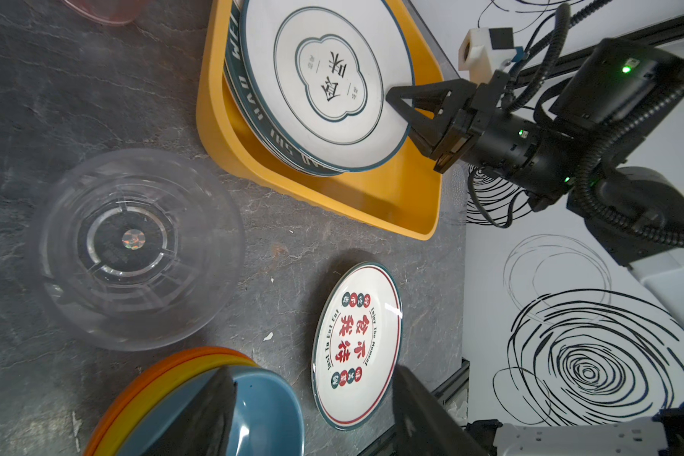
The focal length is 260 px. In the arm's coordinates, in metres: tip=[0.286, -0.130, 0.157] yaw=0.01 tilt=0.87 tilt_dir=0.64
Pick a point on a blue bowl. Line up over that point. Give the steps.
Blue bowl: pixel (267, 428)
Going straight down, the gripper lands at: (177, 300)
Gap right in the picture ≈ 0.037 m
Gap up in the picture ≈ -0.079 m
Picture right, in the arm's axes = (cos(yaw), sin(yaw)) = (cos(0.01), sin(0.01)) = (1.000, 0.010)
Picture up, in the arm's axes = (-sin(yaw), cos(yaw)) = (-0.010, 1.000)
Move = gap right × picture right + gap up × picture up = 0.037 × (1.000, 0.010) + (-0.079) × (-0.010, 1.000) = (0.038, -0.079) m
Target = tip + move = (0.286, -0.130) + (0.038, -0.079) = (0.324, -0.209) m
Distance to move = √(0.038² + (-0.079)²) = 0.088 m
Lined up to begin with (within 0.02 m)? 0.088 ≥ 0.02, so no
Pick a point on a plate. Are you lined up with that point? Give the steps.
Plate: pixel (359, 329)
Going straight down, the gripper lands at: (177, 300)
Gap right in the picture ≈ 0.234 m
Gap up in the picture ≈ -0.079 m
Picture right, in the arm's axes = (cos(yaw), sin(yaw)) = (cos(0.01), sin(0.01)) = (1.000, 0.010)
Picture up, in the arm's axes = (-sin(yaw), cos(yaw)) = (-0.010, 1.000)
Move = gap right × picture right + gap up × picture up = 0.234 × (1.000, 0.010) + (-0.079) × (-0.010, 1.000) = (0.235, -0.077) m
Target = tip + move = (0.286, -0.130) + (0.235, -0.077) = (0.521, -0.207) m
Distance to move = √(0.235² + (-0.077)²) = 0.247 m
Lined up (within 0.02 m)? 0.247 ≥ 0.02, so no
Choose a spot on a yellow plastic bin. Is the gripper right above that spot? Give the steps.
Yellow plastic bin: pixel (389, 197)
Going straight down, the gripper lands at: (177, 300)
Gap right in the picture ≈ 0.315 m
Gap up in the picture ≈ 0.102 m
Picture right, in the arm's axes = (cos(yaw), sin(yaw)) = (cos(0.01), sin(0.01)) = (1.000, 0.010)
Picture up, in the arm's axes = (-sin(yaw), cos(yaw)) = (-0.010, 1.000)
Move = gap right × picture right + gap up × picture up = 0.315 × (1.000, 0.010) + 0.102 × (-0.010, 1.000) = (0.314, 0.105) m
Target = tip + move = (0.286, -0.130) + (0.314, 0.105) = (0.600, -0.025) m
Distance to move = √(0.314² + 0.105²) = 0.331 m
Lined up (within 0.02 m)? 0.331 ≥ 0.02, so no
